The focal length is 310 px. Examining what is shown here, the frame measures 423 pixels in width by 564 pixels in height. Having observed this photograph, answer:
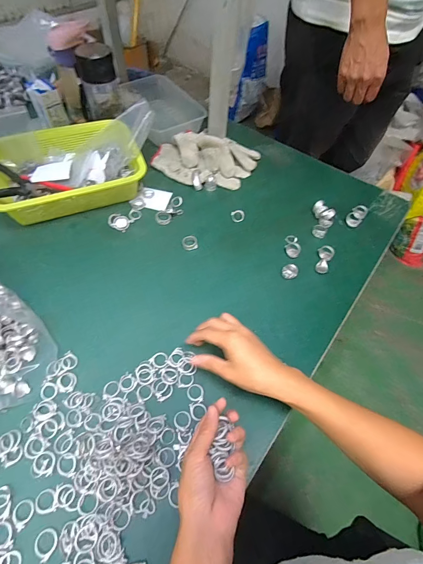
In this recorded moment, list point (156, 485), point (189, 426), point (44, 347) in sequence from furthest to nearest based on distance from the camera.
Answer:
point (44, 347), point (189, 426), point (156, 485)

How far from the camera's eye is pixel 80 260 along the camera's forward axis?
51.9 cm

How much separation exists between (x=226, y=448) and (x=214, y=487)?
0.038 metres

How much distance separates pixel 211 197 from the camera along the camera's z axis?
24.80 inches

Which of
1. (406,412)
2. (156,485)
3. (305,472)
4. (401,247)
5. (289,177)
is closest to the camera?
(156,485)

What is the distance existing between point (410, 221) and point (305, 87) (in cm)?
94.2

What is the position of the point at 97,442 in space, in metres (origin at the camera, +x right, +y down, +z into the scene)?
(-0.138, 0.195, 0.378)

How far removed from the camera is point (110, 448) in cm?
37.1

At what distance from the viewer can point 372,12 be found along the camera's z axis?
1.790 ft

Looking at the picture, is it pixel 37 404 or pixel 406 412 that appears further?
pixel 406 412

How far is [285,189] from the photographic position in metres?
0.658

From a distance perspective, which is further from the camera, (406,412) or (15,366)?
(406,412)

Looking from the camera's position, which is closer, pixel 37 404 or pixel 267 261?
pixel 37 404

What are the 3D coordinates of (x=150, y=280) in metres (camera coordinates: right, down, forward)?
(-0.101, -0.003, 0.514)

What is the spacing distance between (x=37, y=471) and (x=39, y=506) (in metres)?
0.035

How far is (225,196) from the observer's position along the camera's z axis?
0.634m

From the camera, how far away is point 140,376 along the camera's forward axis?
0.427 m

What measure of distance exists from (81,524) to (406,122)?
5.633ft

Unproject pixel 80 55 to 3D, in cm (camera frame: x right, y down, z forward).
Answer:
(-23.8, -41.1, 56.6)

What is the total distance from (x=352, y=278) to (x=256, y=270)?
164 millimetres

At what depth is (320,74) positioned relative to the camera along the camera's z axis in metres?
0.740

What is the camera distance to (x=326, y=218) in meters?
0.591

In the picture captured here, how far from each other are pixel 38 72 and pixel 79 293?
64.6cm
